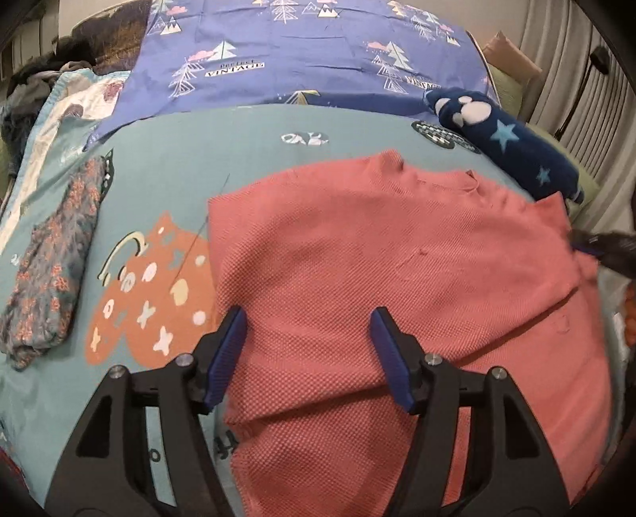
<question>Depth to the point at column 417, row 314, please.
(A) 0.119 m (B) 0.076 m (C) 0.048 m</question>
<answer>A</answer>
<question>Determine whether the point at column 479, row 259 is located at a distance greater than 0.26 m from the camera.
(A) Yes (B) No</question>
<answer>B</answer>
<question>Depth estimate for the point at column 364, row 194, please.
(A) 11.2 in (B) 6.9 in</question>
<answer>B</answer>
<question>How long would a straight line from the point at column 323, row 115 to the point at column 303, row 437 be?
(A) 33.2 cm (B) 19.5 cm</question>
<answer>A</answer>
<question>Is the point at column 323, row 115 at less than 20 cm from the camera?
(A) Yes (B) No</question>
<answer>B</answer>
